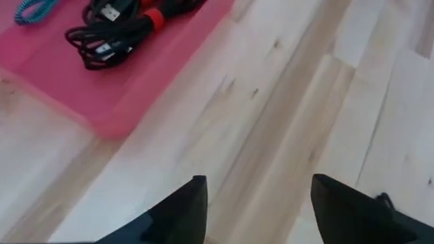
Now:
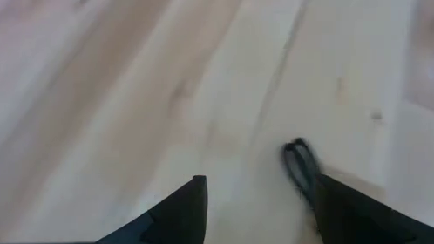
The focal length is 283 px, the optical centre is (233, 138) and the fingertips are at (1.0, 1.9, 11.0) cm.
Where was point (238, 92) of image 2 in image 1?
[346, 160]
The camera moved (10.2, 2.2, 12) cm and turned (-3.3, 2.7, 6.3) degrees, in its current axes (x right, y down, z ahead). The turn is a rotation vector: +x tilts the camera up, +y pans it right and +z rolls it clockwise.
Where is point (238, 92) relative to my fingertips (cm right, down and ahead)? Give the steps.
Same point in image 1: (346, 160)
Lens distortion: small
With the camera's turn undone = (346, 160) rotated by (3.3, -2.7, -6.3) degrees = (331, 132)
Shift in x = 331 − 238 = 93 px
Pixels from centre = 331 − 233 = 98 px
Depth = (focal length × move right − pixels from centre × move ahead) ÷ shift = (283 × 10.2 − 98 × 12) ÷ 93 = (2886.6 − 1176) ÷ 93 = 1710.6 ÷ 93 = 18.4 cm
Right of the camera = (x − centre x) × depth ÷ focal length = (238 − 233) × 18.4 ÷ 283 = 0.3 cm
Down from the camera = (y − centre y) × depth ÷ focal length = (92 − 138) × 18.4 ÷ 283 = -3.0 cm
From the fingertips = (right, down, depth) − fingertips = (0.3, -3.0, 18.4) − (1.0, 1.9, 11.0) = (-0.7, -4.9, 7.4) cm
Would closing now pinch that exact spot? no
